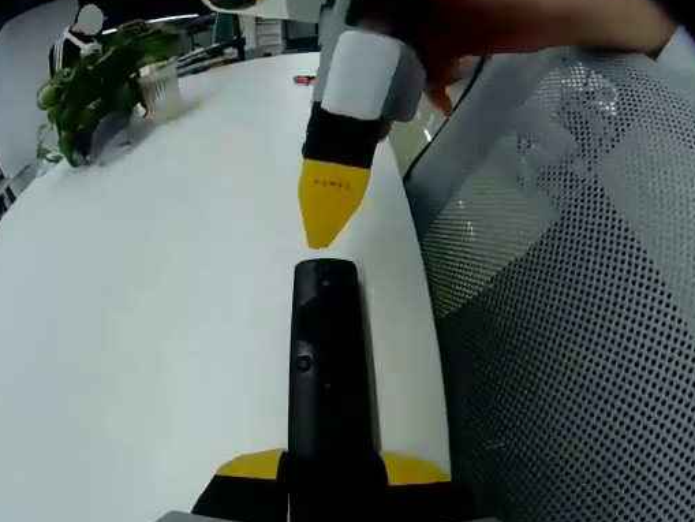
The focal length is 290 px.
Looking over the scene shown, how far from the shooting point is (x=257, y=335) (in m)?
0.157

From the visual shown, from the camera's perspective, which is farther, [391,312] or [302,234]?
[302,234]

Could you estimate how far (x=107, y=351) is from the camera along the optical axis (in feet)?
0.468

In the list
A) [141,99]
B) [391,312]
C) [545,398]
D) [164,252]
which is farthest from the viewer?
[141,99]

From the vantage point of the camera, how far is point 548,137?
13.3 centimetres

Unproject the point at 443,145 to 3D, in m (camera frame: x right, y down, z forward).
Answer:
(0.082, -0.102, 0.226)

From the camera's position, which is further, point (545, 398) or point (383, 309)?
point (383, 309)

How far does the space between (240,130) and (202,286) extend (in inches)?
11.45

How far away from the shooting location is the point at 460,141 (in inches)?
8.19

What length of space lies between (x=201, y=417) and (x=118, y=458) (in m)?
0.067

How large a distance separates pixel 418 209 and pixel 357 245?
8.4cm

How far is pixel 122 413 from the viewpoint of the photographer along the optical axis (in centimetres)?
11.6

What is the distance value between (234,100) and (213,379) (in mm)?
581

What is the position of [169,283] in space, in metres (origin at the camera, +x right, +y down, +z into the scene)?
(-0.130, 0.012, 0.183)

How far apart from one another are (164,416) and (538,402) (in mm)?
203

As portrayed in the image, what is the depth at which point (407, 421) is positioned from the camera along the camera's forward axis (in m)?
0.123

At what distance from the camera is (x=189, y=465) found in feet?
0.338

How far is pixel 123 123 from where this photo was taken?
1.231 ft

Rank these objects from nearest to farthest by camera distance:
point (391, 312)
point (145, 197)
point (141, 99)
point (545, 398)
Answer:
point (545, 398)
point (391, 312)
point (145, 197)
point (141, 99)

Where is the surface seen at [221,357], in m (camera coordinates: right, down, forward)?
(-0.072, 0.053, 0.146)

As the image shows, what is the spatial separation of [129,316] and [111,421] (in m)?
0.079

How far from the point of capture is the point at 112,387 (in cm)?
12.6
